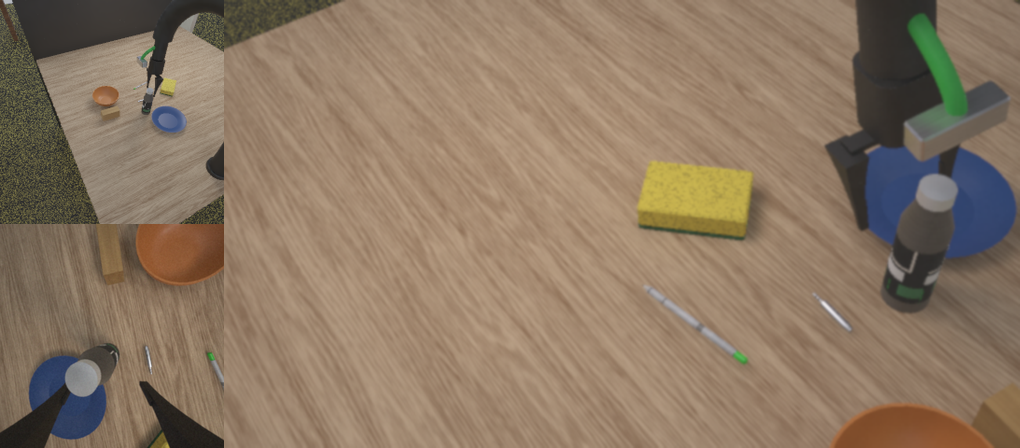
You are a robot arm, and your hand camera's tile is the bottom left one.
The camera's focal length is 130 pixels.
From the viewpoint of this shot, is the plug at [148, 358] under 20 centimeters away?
No
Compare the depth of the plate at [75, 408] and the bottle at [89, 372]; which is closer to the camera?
bottle
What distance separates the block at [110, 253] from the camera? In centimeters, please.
20.8
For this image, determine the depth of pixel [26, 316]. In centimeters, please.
27.9
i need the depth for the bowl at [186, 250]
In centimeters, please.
23.1
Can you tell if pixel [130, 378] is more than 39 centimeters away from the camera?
No
